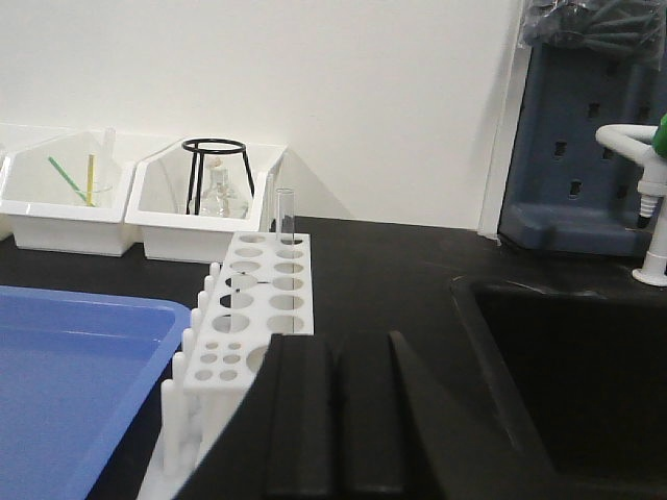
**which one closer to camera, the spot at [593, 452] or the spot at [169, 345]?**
The spot at [169, 345]

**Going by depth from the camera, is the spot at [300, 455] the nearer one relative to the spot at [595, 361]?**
Yes

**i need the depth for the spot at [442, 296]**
Approx. 0.606 meters

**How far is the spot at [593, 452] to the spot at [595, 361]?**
Approx. 0.135 meters

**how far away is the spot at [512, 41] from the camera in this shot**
Approx. 0.742 meters

